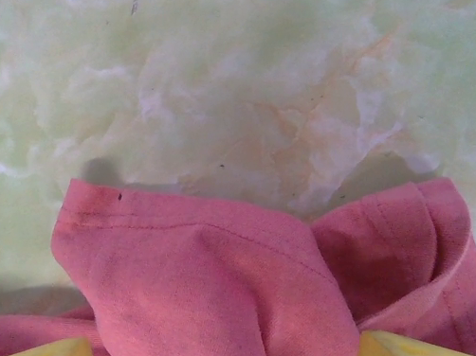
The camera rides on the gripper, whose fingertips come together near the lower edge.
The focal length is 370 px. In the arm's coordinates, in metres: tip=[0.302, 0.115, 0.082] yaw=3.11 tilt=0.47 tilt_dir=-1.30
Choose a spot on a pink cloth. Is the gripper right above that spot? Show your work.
Pink cloth: at (232, 307)
Going straight down, the gripper lands at: (239, 314)
Gap right in the image ≈ -0.002 m
Gap up in the image ≈ 0.002 m
Image right, in the arm's axes = (cos(yaw), sin(yaw)) = (cos(3.11), sin(3.11)) = (-1.000, 0.032)
Image up, in the arm's axes = (-sin(yaw), cos(yaw)) = (-0.032, -1.000)
Move = gap right × image right + gap up × image up = -0.002 × (-1.000, 0.032) + 0.002 × (-0.032, -1.000) = (0.002, -0.002) m
Target = tip + move = (0.302, 0.115) + (0.002, -0.002) = (0.304, 0.113) m
Length of the move = √(0.002² + (-0.002)²) = 0.003 m
Lined up (within 0.02 m)? 0.003 < 0.02, so yes
